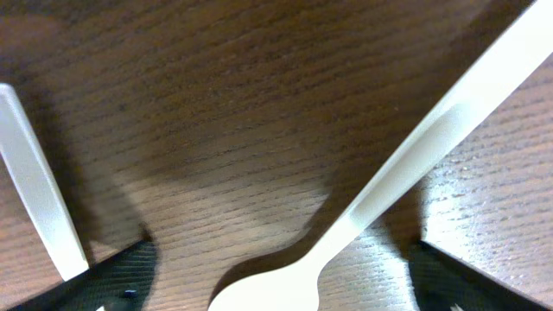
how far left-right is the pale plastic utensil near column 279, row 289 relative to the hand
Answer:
To line the gripper up with the pale plastic utensil near column 279, row 289, it needs to move 1 mm right.
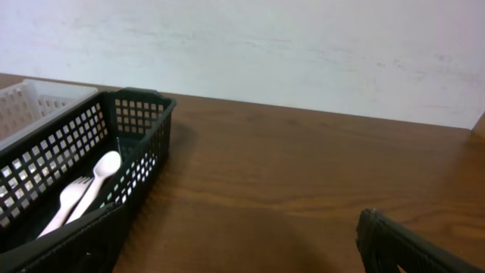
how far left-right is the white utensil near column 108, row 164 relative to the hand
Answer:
To line the gripper up with the white utensil near column 108, row 164, it needs to move 194 mm left.
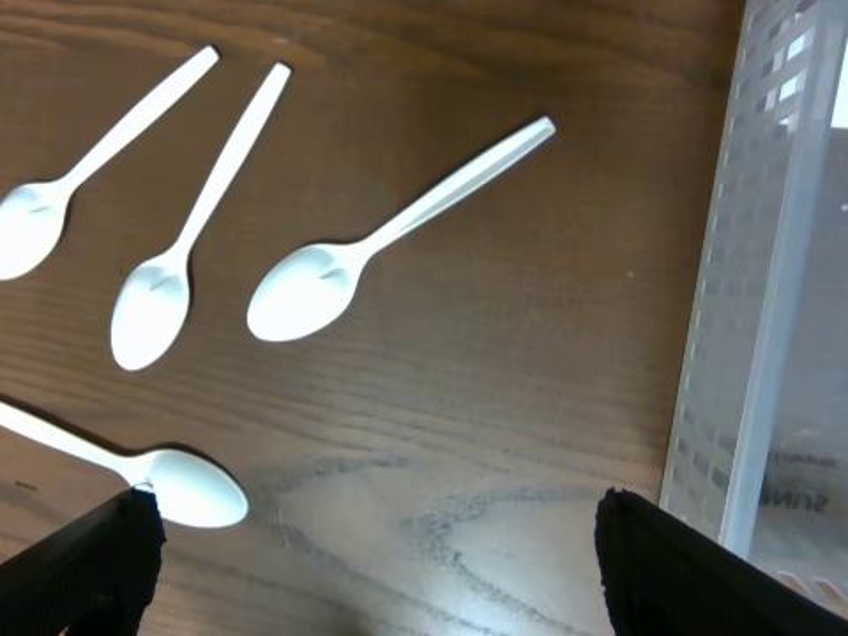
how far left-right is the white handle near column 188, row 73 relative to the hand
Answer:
To line the gripper up with the white handle near column 188, row 73, it needs to move 89 mm left.
